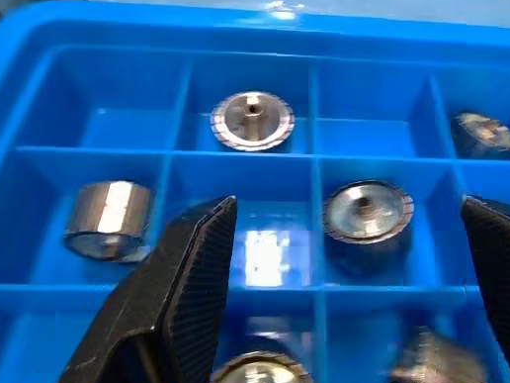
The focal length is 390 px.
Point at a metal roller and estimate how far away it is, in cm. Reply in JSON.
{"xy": [105, 231], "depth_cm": 13.0}
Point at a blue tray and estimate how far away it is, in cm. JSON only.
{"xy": [107, 88], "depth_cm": 18.0}
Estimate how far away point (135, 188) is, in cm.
14.0
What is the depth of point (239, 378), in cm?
11.4
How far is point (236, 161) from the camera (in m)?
0.150
